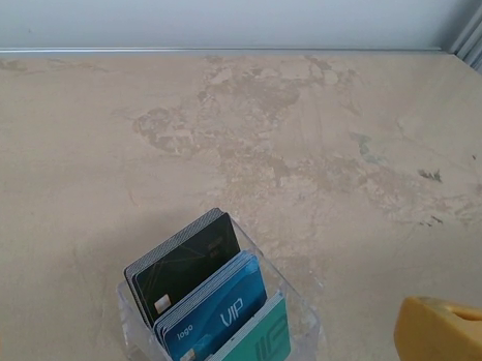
1. Suppose I mirror this picture across its horizontal axis. Would the card holder at (x=143, y=349) then appear on the right or left?
Options: right | left
left
2. If the camera had to face the card holder at (x=143, y=349) squarely, which way would it rotate, left or right?
Options: right | left
left
